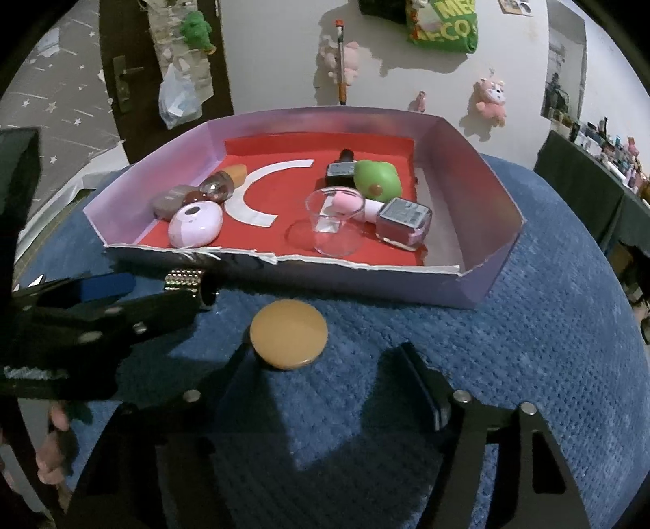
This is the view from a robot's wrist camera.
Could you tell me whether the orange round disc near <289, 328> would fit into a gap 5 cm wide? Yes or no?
Yes

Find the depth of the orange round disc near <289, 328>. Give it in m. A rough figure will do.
The orange round disc near <289, 328> sits about 0.12 m away.

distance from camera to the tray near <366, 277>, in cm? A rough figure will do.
12 cm, roughly.

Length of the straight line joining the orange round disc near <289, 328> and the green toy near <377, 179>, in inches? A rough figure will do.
It comes to 5 in.

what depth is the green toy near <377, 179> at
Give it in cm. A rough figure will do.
About 18 cm.

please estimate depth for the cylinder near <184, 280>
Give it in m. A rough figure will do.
Roughly 0.13 m.

